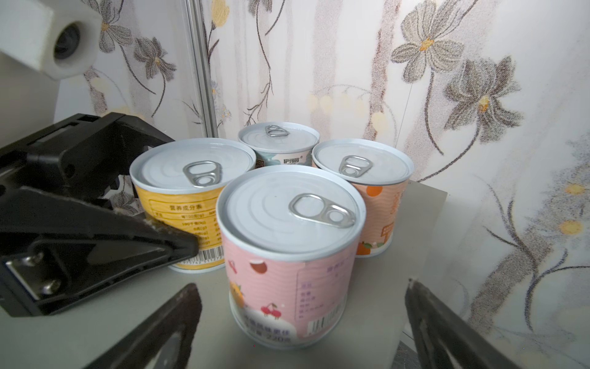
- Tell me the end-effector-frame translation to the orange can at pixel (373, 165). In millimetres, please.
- Right: 52mm, up: 27mm, forward: 74mm.
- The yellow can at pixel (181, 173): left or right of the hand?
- Left.
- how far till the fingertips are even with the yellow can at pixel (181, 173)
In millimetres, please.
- 58mm.
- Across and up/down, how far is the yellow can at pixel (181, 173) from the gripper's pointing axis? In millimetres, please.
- Left: 75mm, up: 30mm.
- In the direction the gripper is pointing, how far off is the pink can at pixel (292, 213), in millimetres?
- 21mm.
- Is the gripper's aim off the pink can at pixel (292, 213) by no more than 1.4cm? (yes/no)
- No.
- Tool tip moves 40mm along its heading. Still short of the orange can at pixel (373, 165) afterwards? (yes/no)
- Yes.
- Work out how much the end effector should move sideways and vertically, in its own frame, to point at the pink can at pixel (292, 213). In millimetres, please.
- Left: 4mm, up: 28mm.
